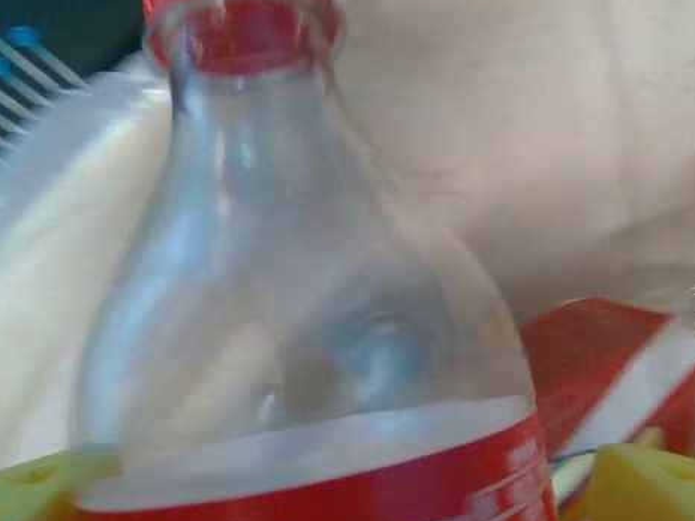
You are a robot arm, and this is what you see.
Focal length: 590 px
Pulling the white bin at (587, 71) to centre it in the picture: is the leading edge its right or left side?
Left.
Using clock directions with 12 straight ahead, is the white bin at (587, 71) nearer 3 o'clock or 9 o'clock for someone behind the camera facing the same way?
3 o'clock.
